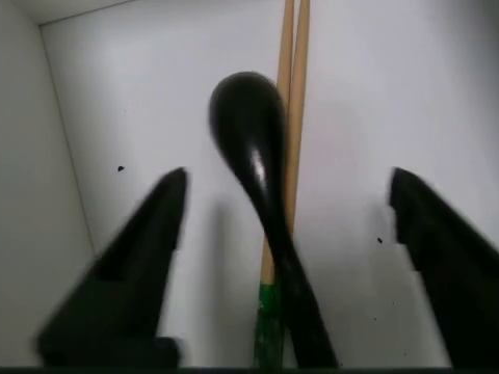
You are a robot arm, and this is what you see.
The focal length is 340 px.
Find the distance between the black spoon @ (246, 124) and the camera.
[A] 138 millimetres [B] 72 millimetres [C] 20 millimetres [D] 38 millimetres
[A]
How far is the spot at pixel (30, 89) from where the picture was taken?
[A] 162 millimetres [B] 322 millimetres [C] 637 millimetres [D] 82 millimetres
[A]
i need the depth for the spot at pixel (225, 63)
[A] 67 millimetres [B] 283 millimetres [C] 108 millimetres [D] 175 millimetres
[D]
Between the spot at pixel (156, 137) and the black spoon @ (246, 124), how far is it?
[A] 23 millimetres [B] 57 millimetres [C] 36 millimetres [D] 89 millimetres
[B]
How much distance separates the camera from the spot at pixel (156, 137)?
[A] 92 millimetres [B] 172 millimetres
[B]
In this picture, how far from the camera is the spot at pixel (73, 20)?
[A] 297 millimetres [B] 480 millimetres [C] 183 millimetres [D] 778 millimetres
[C]
